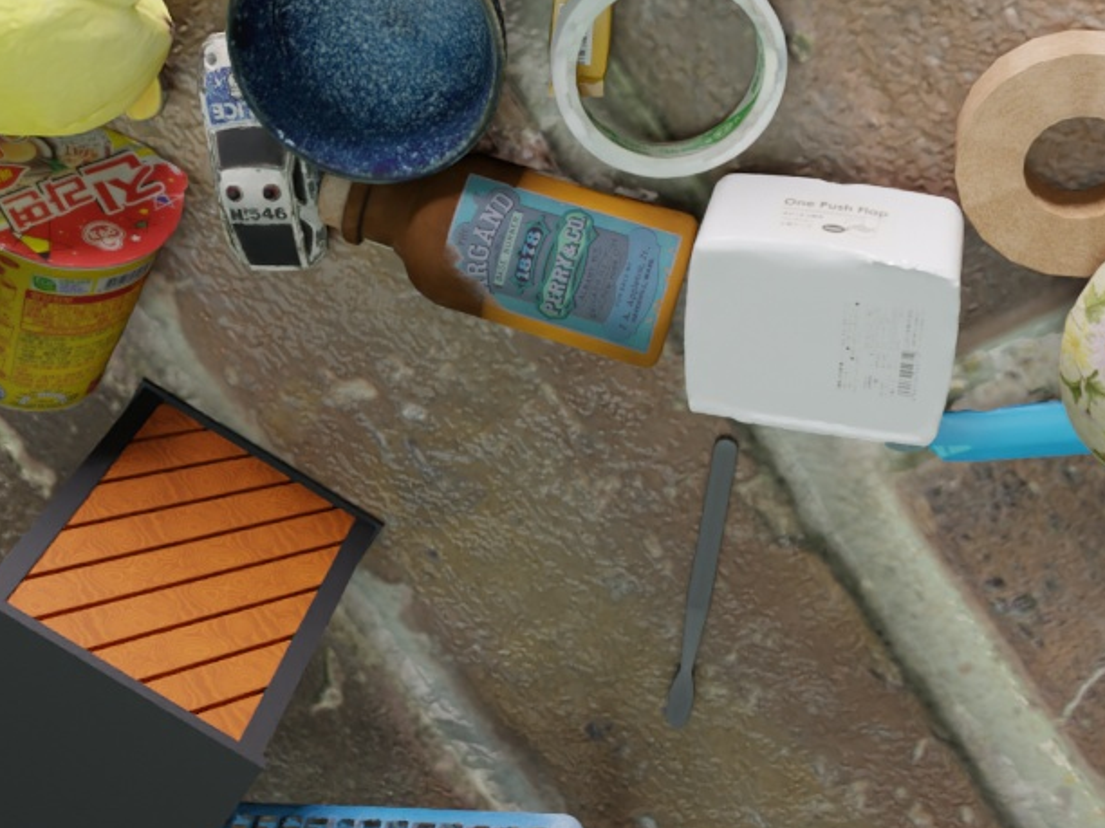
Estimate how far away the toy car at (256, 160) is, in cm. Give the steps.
Edge pixels: (223, 33), (271, 271)
Real span ≈ 10.6 cm
Span in pixels = √((271 - 223)² + (271 - 33)²) = 243 px
Focal length ≈ 1660 px
Depth = focal length · real span / span in pixels = 1660 · 10.6 / 243 = 72.4 cm
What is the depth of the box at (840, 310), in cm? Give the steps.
Edge pixels: (683, 310), (960, 310)
Real span ≈ 11.6 cm
Span in pixels = 960 - 683 = 277 px
Depth = focal length · real span / span in pixels = 1660 · 11.6 / 277 = 69.5 cm
